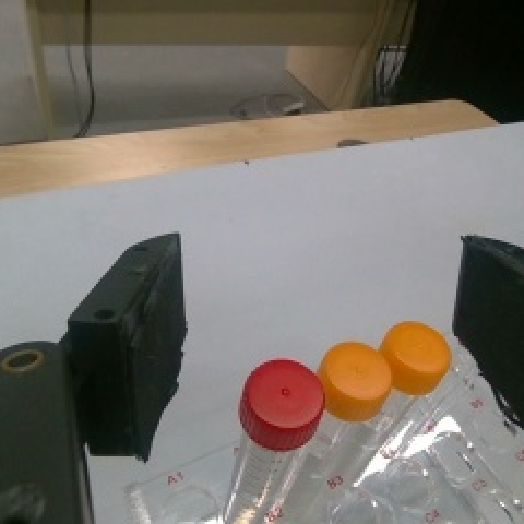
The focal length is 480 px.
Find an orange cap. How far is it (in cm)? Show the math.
Position in the image: (354, 374)
Endpoints: (355, 343), (355, 420)
Apparent size = 420 − 343 = 77 px
True size ≈ 2.2 cm
Depth = focal length × true size / apparent size = 480 × 2.2 / 77 = 13.7 cm
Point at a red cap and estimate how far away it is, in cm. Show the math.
Position in the image: (280, 409)
Endpoints: (282, 361), (282, 450)
Apparent size = 450 − 361 = 89 px
True size ≈ 2.2 cm
Depth = focal length × true size / apparent size = 480 × 2.2 / 89 = 11.9 cm
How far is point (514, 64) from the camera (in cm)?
119.8
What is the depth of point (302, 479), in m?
0.166
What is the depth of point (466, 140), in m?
0.535
